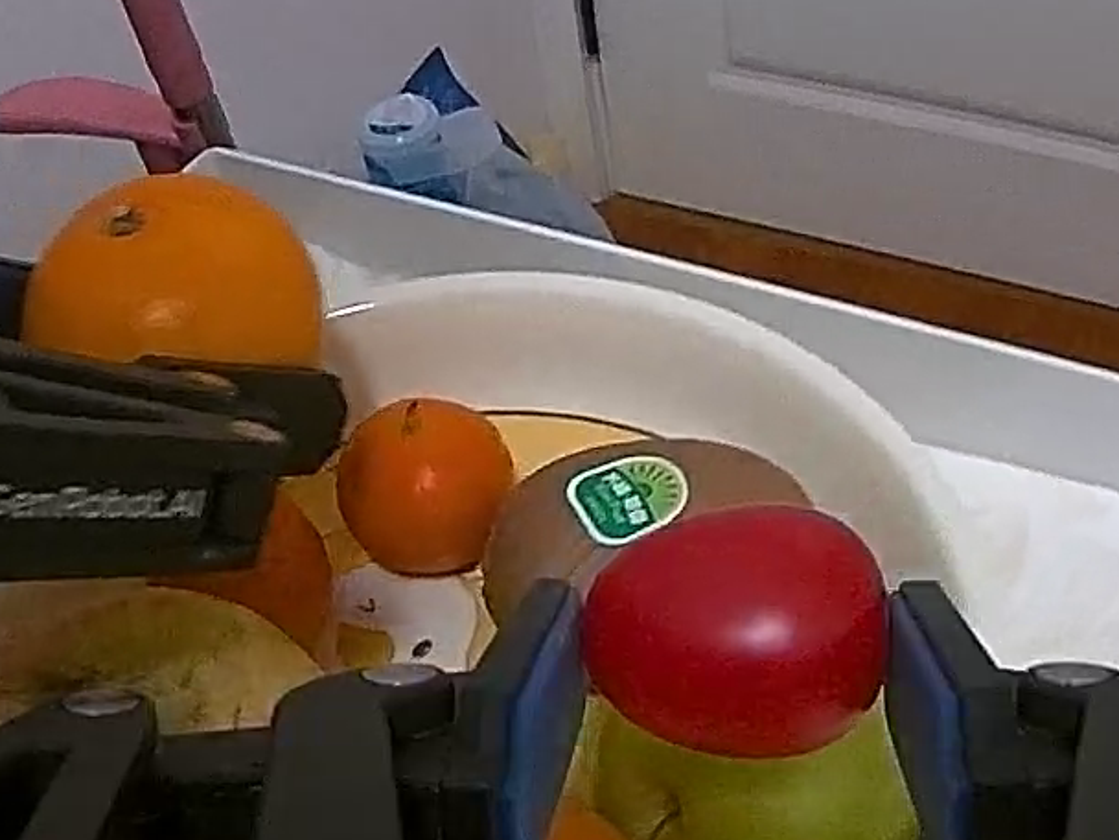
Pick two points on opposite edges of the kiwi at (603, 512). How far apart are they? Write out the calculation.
Physical size ≈ 5.6 cm
Edge pixels: (484, 558), (757, 454)
Size in pixels = √((757 − 484)² + (558 − 454)²) = 292 px
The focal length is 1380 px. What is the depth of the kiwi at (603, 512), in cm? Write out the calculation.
Distance = focal length × physical size / size in pixels = 1380 × 5.6 / 292 = 26.5 cm
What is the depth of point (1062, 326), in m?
1.40
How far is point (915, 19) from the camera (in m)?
1.27
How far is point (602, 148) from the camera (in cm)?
154.6
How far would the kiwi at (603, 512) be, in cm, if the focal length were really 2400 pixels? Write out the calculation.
Distance = focal length × physical size / size in pixels = 2400 × 5.6 / 292 = 46.0 cm
